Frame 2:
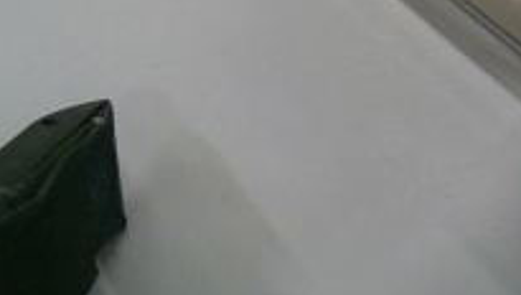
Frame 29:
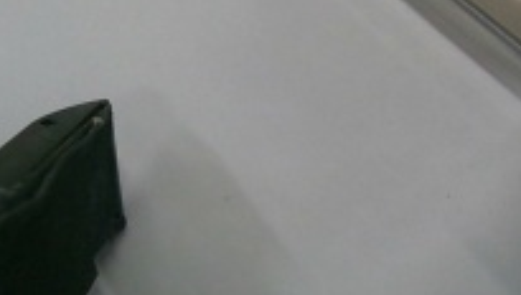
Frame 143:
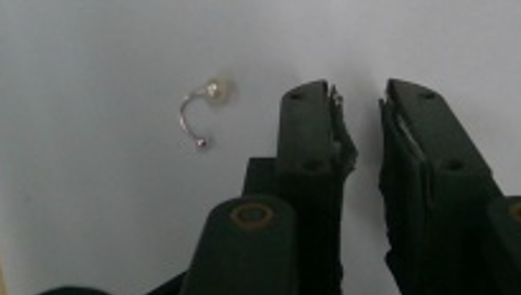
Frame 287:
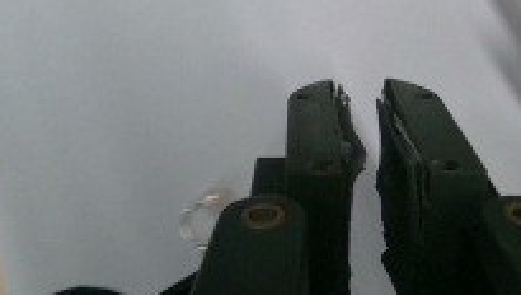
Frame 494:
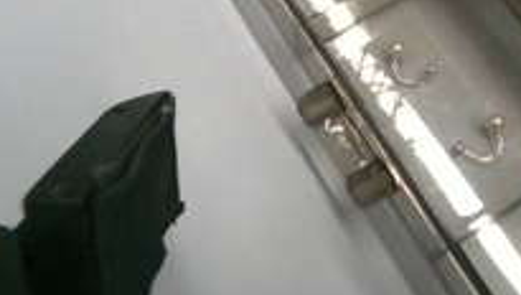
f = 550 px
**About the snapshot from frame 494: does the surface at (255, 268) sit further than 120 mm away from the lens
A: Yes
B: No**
A: Yes

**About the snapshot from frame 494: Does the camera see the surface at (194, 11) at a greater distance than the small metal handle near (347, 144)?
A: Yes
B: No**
A: Yes

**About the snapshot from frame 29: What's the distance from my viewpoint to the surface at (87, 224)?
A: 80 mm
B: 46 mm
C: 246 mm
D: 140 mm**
A: 80 mm

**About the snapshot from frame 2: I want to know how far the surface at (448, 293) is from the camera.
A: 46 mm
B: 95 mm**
B: 95 mm

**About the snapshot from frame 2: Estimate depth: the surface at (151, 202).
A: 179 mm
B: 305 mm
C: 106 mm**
C: 106 mm

